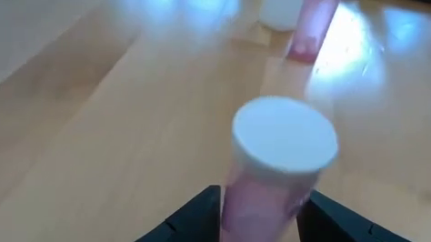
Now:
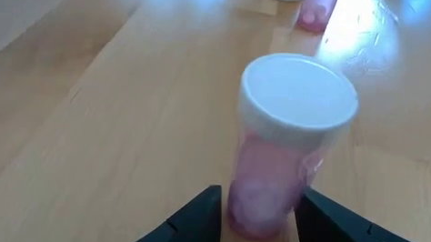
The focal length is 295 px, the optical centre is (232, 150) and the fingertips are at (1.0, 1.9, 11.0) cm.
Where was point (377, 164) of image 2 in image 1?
[364, 190]
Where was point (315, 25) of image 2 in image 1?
[307, 55]
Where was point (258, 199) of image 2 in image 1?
[249, 228]
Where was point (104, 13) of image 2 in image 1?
[106, 42]
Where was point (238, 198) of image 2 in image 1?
[231, 226]
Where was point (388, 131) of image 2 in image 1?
[375, 158]
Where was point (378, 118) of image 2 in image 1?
[365, 146]
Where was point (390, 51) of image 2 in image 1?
[377, 80]
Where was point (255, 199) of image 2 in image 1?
[246, 228]
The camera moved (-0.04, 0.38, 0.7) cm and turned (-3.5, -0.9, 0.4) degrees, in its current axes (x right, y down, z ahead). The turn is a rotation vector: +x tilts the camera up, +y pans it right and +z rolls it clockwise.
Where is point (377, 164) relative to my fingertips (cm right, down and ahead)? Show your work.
In image 1: (364, 190)
Lens distortion: small
Corrected for the turn = (364, 190) rotated by (3.5, 0.9, -0.4) degrees = (369, 171)
Shift in x = 369 - 377 = -8 px, too small to triangulate
Depth by eye ≈ 13.6 cm
Right of the camera = (x - centre x) · depth / focal length = (377 - 232) · 13.6 / 295 = 6.7 cm
Down from the camera = (y - centre y) · depth / focal length = (164 - 150) · 13.6 / 295 = 0.6 cm
Offset = (right, down, depth) - fingertips = (6.7, 0.6, 13.6) - (1.0, 1.9, 11.0) = (5.7, -1.3, 2.6) cm
Is that point where the fingertips would close? no
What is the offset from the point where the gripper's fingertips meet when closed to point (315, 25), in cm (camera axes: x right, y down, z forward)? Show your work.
In image 1: (307, 55)
Lens distortion: small
Corrected for the turn = (307, 55) rotated by (3.5, 0.9, -0.4) degrees = (313, 34)
Shift in y = 34 - 25 = 9 px, too small to triangulate
Depth by eye ≈ 20.7 cm
Right of the camera = (x - centre x) · depth / focal length = (315 - 232) · 20.7 / 295 = 5.8 cm
Down from the camera = (y - centre y) · depth / focal length = (25 - 150) · 20.7 / 295 = -8.8 cm
Offset = (right, down, depth) - fingertips = (5.8, -8.8, 20.7) - (1.0, 1.9, 11.0) = (4.8, -10.7, 9.7) cm
Is that point where the fingertips would close? no
